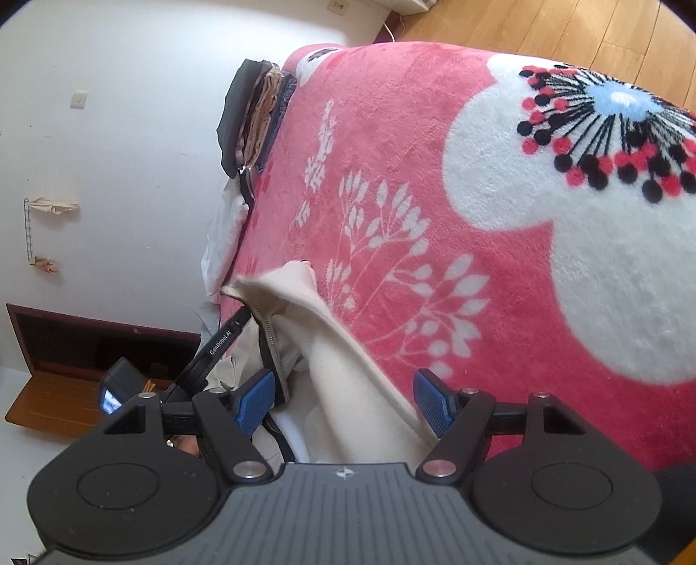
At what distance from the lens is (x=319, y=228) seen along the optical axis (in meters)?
0.356

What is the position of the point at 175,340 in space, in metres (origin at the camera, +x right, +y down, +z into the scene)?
(-1.258, 0.313, 2.158)

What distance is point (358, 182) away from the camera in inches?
11.33

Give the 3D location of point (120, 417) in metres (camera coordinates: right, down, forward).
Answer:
(-0.063, 0.033, 0.070)

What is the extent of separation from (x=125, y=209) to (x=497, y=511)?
1.918 meters

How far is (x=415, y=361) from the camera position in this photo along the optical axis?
20.6cm

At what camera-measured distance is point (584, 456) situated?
51 millimetres

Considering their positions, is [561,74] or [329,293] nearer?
[561,74]

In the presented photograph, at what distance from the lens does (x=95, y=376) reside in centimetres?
213.6

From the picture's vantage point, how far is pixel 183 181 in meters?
1.459

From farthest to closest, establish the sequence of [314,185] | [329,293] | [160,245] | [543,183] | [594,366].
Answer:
[160,245] > [314,185] > [329,293] > [543,183] > [594,366]

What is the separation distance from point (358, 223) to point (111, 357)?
2.759 m

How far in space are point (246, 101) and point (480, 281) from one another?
2.076 feet

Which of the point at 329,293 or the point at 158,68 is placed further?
the point at 158,68

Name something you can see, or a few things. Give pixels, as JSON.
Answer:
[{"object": "jacket", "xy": [343, 370]}]

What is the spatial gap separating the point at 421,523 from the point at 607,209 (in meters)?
0.138

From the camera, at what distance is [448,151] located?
0.191 metres

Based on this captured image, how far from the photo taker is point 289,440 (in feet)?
1.174
